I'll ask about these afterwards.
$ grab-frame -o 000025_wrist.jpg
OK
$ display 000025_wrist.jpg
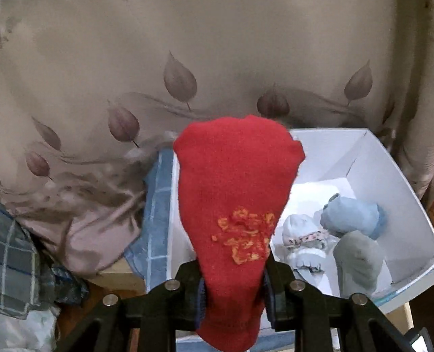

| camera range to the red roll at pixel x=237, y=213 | 0.094 m |
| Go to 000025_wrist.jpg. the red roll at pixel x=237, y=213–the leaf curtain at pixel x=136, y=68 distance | 0.279 m |
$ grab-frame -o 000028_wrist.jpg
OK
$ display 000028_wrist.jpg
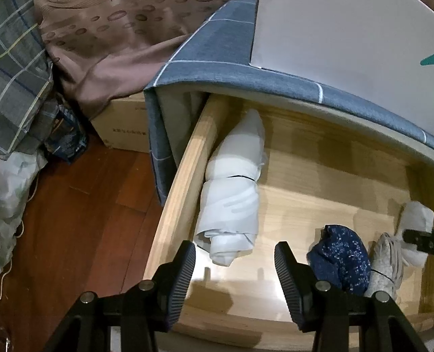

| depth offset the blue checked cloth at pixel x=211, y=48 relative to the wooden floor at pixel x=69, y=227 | -0.362 m |
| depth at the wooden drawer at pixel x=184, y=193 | 0.172 m |
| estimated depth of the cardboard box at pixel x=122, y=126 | 0.542 m |
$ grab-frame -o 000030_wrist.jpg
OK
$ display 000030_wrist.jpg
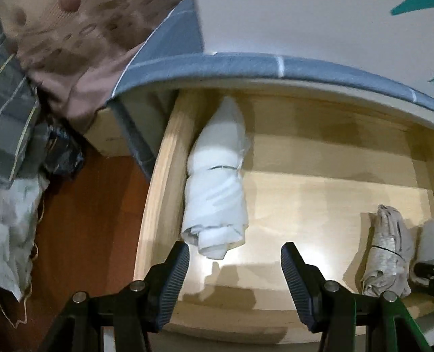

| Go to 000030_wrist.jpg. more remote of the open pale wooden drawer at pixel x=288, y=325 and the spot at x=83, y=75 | the spot at x=83, y=75 |
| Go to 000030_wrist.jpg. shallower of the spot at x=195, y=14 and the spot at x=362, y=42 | the spot at x=362, y=42 |
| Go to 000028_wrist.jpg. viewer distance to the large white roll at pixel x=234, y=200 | 0.195 m |
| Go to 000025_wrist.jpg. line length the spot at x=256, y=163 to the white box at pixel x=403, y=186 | 0.234 m |
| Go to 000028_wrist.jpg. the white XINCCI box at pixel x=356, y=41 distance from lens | 0.102 m |
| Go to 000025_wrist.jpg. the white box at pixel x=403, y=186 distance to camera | 0.185 m |
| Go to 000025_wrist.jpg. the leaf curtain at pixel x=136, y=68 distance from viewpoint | 0.264 m |
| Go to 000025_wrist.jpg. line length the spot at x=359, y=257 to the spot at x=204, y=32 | 0.330 m |
